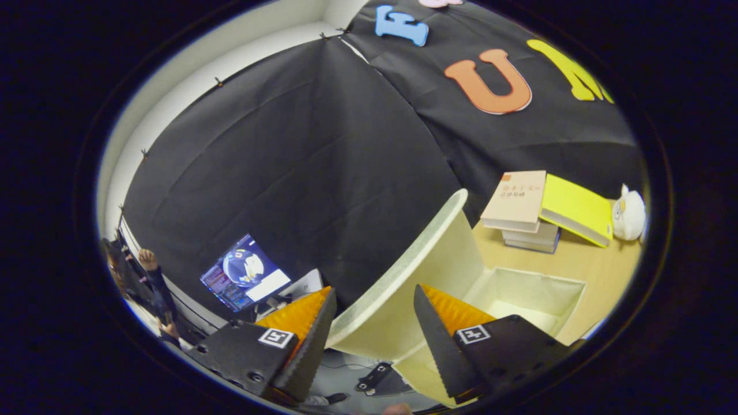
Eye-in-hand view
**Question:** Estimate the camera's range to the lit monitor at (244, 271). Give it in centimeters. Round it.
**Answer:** 55 cm.

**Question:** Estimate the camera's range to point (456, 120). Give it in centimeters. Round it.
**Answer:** 70 cm.

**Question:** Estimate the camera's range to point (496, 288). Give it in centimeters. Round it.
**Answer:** 28 cm.

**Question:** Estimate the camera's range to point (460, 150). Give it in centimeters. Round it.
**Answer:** 80 cm.

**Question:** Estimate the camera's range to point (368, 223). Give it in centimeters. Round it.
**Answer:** 85 cm.

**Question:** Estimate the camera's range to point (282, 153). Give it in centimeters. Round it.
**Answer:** 70 cm.

